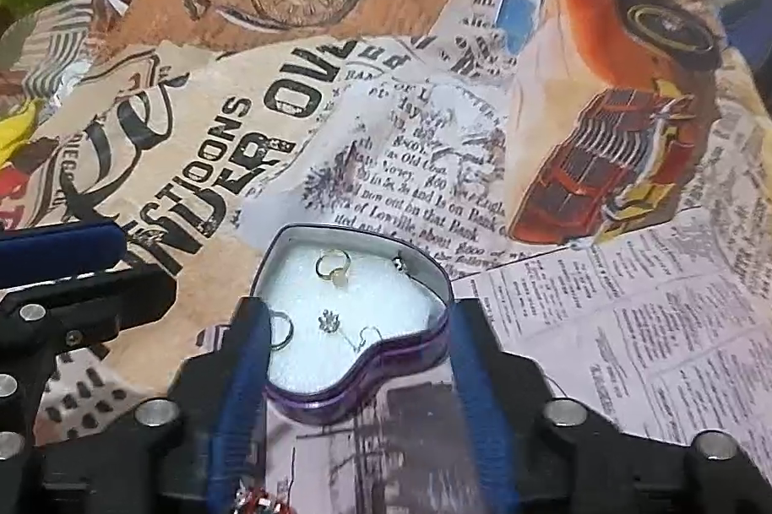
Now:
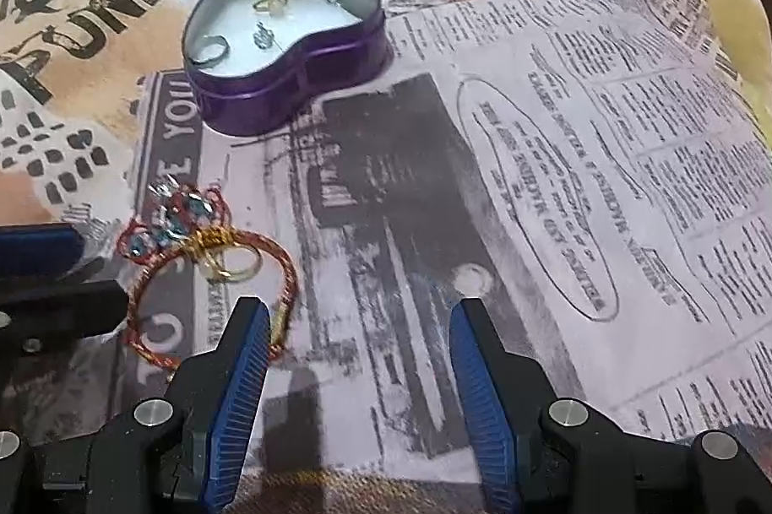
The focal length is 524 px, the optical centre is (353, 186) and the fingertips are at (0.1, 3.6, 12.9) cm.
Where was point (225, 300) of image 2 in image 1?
out of view
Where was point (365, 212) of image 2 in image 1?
out of view
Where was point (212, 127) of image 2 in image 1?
[276, 409]
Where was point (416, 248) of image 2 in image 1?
out of view
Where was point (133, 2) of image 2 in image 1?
[188, 234]
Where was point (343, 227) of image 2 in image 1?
out of view
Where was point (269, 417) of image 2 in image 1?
out of view
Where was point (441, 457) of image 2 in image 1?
out of view
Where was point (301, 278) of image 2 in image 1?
out of view
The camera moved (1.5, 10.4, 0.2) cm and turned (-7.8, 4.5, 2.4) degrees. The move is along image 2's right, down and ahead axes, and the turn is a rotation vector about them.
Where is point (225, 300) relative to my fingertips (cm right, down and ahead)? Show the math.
In image 1: out of view, so can't triangulate
Estimated depth ≈ 16.9 cm
Right of the camera ≈ -4.3 cm
Down from the camera ≈ 3.9 cm
From the fingertips = (right, down, depth) − fingertips = (-4.3, 3.9, 16.9) − (0.1, 3.6, 12.9) = (-4.4, 0.3, 4.0) cm
Would the fingertips close on that exact spot? no
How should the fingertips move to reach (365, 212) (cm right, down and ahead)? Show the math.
In image 1: out of view, so can't triangulate
Estimated depth ≈ 18.9 cm
Right of the camera = (x − centre x) × depth / focal length = (365 − 353) × 18.9 / 524 = 0.4 cm
Down from the camera = (y − centre y) × depth / focal length = (212 − 186) × 18.9 / 524 = 0.9 cm
From the fingertips = (right, down, depth) − fingertips = (0.4, 0.9, 18.9) − (0.1, 3.6, 12.9) = (0.3, -2.7, 6.0) cm
Would the fingertips close on that exact spot? no
